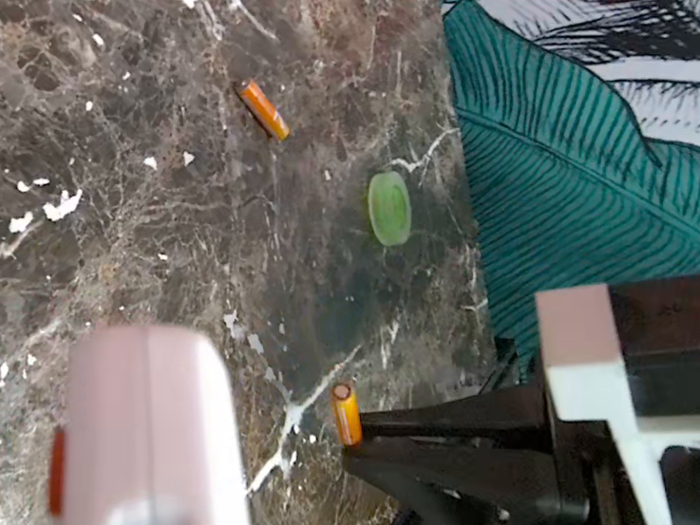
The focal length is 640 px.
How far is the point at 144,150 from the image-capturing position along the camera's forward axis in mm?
272

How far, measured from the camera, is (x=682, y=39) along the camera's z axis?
713mm

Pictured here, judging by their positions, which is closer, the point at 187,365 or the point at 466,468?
the point at 187,365

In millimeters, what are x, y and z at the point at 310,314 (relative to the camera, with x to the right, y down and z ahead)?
(-27, 29, 399)

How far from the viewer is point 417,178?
0.60 m

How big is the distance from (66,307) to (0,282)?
3.1 centimetres

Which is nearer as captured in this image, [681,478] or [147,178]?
[147,178]

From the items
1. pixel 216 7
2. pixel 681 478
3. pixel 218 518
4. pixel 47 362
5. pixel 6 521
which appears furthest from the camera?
pixel 216 7

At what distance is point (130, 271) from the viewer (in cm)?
25.7

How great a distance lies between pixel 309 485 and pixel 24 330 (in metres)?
0.22

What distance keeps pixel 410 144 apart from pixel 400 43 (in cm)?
8.2

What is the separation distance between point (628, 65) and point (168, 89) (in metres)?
0.56

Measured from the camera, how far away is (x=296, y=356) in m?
0.38

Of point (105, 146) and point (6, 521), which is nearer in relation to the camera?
point (6, 521)

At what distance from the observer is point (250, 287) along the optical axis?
34.1 centimetres

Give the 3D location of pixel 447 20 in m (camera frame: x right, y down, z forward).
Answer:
(0.096, -0.250, 0.775)

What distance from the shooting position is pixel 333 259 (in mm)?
436

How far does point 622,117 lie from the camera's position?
741 millimetres

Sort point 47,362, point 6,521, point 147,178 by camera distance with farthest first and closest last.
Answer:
point 147,178 → point 47,362 → point 6,521

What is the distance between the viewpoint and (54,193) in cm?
22.1

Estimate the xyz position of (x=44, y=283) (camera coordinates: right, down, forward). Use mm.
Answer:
(-110, 7, 213)

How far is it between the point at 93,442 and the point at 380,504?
421 mm

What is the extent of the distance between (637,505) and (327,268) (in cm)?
20.3
